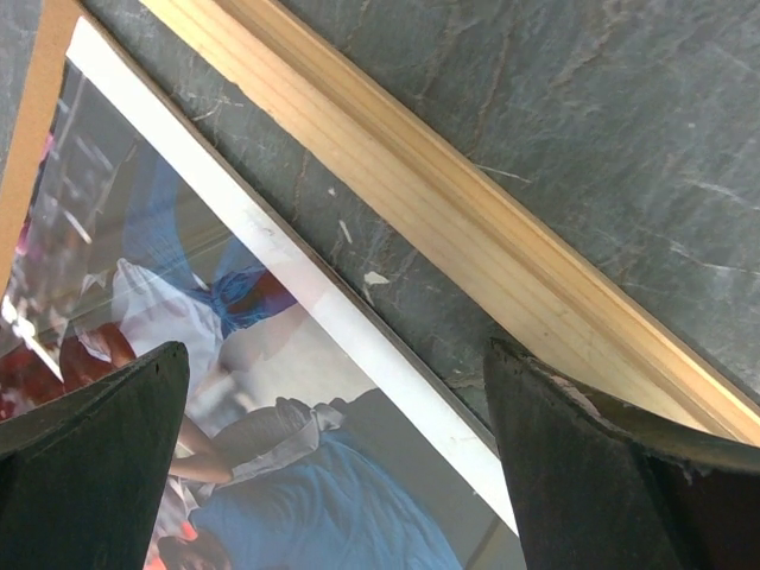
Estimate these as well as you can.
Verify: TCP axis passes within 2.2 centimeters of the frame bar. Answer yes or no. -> No.
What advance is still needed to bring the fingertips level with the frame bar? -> Approximately 1.7 centimeters.
